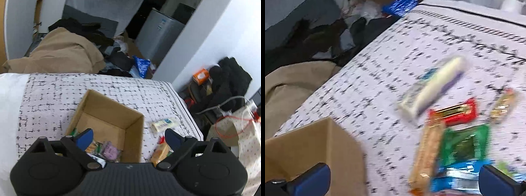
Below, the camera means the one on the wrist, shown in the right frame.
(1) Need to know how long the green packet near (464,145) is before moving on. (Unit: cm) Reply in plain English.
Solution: Measured end to end, the green packet near (464,145) is approximately 5.6 cm.
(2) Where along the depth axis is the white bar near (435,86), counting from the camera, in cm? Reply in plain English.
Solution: The estimated depth of the white bar near (435,86) from the camera is 37.1 cm.
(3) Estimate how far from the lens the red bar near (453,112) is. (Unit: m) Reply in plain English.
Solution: The red bar near (453,112) is at a depth of 0.331 m.
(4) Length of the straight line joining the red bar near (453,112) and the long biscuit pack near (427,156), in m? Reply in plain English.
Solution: In the real scene, the red bar near (453,112) and the long biscuit pack near (427,156) are separated by 0.078 m, point to point.
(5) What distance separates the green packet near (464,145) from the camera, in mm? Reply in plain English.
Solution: The green packet near (464,145) sits 276 mm from the camera.
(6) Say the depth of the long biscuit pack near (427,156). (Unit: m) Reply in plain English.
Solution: The long biscuit pack near (427,156) has a depth from the camera of 0.283 m.
